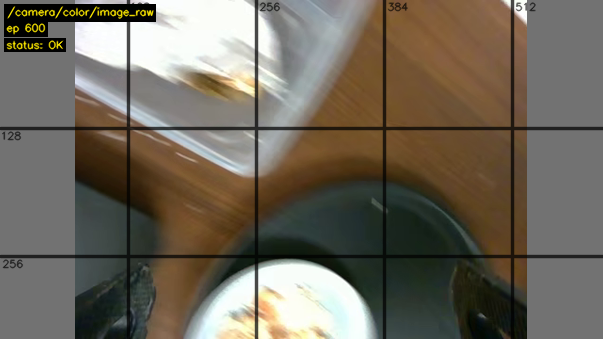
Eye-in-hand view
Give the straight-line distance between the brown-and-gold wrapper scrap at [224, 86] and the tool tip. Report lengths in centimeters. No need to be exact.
About 22 centimetres

